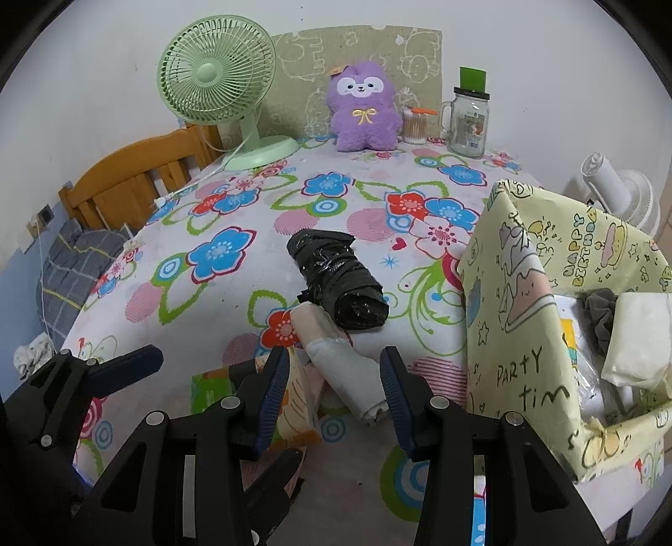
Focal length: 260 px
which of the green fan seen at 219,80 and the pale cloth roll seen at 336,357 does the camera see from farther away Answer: Looks like the green fan.
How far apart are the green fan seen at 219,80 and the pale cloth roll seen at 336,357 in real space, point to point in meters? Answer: Looks like 0.430 metres.
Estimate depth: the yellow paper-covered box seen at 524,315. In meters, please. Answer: Maybe 0.081 metres.
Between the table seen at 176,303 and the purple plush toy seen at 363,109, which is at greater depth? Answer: I'd go with the purple plush toy.
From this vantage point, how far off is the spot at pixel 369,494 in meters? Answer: Around 0.109 metres.
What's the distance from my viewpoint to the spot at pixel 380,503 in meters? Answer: About 0.104 metres from the camera.
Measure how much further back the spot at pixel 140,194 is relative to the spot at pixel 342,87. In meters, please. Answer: Just about 0.259 metres.
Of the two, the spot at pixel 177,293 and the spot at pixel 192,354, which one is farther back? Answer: I'd go with the spot at pixel 177,293.
